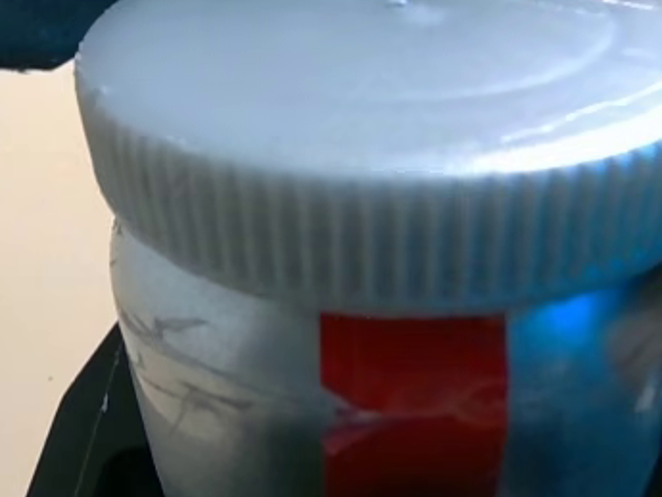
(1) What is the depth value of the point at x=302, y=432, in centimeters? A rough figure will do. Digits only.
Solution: 6
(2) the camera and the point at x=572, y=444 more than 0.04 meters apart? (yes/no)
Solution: yes
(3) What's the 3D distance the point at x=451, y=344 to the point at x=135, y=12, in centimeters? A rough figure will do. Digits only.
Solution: 5
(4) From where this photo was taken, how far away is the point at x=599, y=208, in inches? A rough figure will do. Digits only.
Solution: 2
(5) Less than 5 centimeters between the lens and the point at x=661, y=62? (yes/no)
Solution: no
